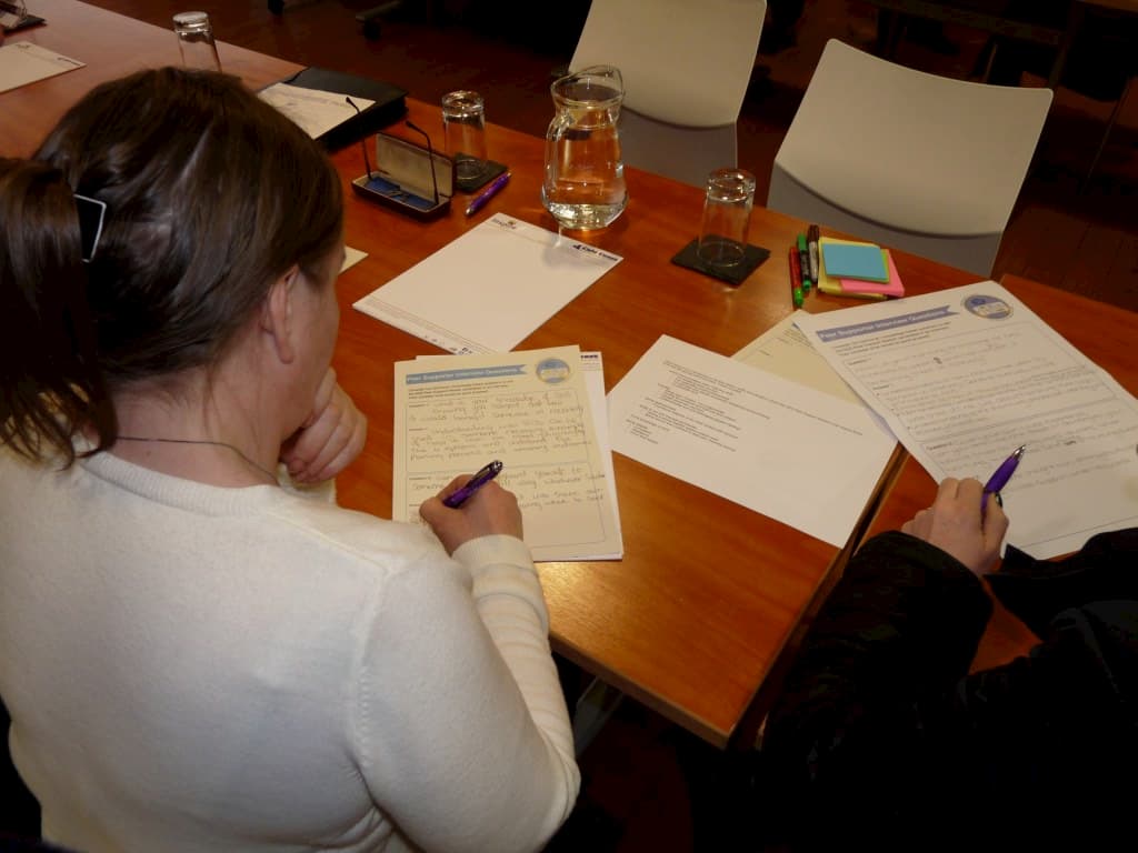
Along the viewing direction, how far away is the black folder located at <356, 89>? 1654 mm
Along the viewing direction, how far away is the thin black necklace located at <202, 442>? 826 mm
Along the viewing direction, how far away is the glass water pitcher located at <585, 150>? 1436 mm
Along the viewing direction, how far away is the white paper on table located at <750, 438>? 1124 mm
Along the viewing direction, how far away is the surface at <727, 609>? 992 mm
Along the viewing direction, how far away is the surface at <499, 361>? 1209 mm
